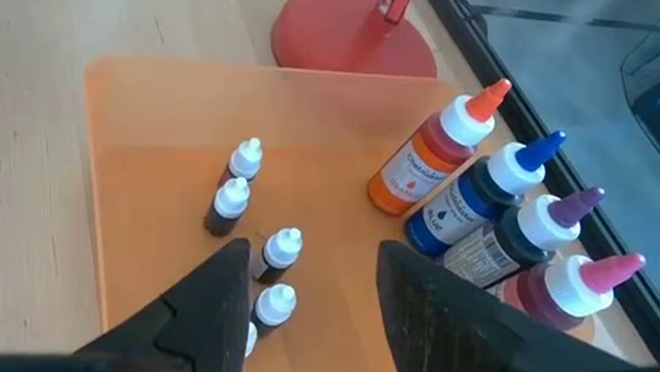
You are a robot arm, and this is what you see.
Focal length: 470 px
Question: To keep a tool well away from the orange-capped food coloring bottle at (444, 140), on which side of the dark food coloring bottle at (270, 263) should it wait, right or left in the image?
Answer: left

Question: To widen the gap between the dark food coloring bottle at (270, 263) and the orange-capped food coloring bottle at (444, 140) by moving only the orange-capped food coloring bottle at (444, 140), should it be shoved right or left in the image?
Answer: right

